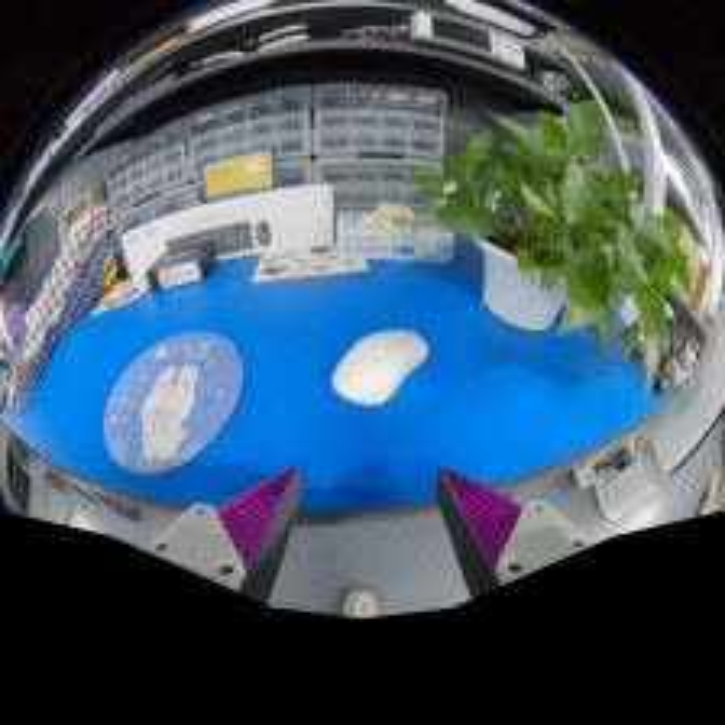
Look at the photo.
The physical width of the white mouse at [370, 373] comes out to 5 cm.
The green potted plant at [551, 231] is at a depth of 24 cm.
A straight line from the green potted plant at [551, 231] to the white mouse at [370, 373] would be 26 cm long.
